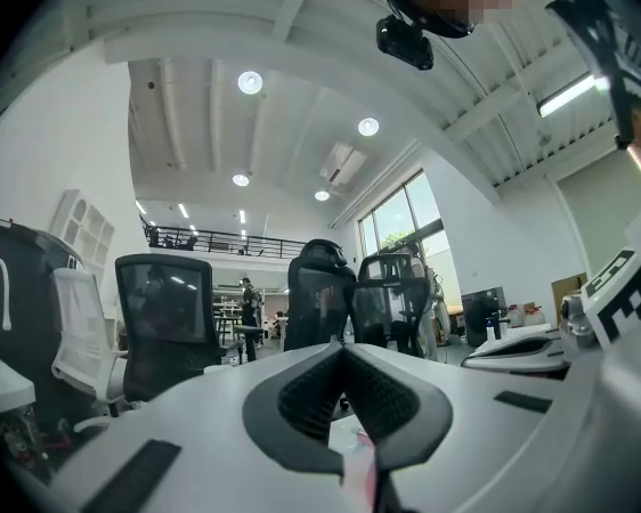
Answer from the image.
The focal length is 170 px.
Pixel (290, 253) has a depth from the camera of 572.4 centimeters.
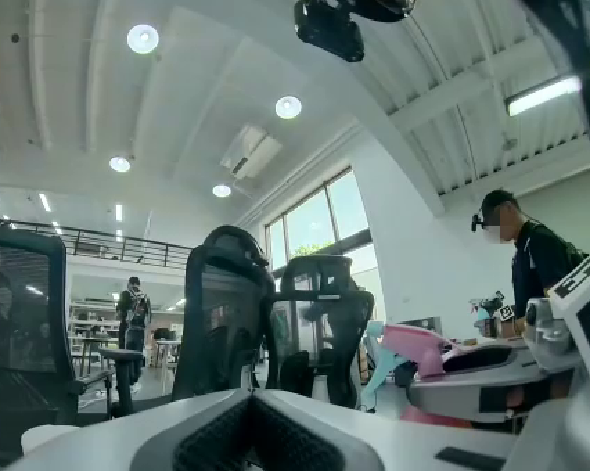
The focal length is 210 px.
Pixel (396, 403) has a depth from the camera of 166.2 centimeters.
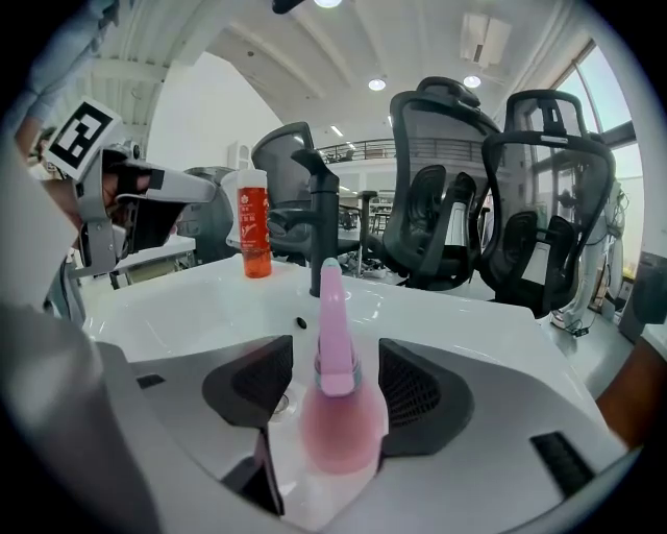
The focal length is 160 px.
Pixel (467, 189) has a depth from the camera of 42.1 centimeters.
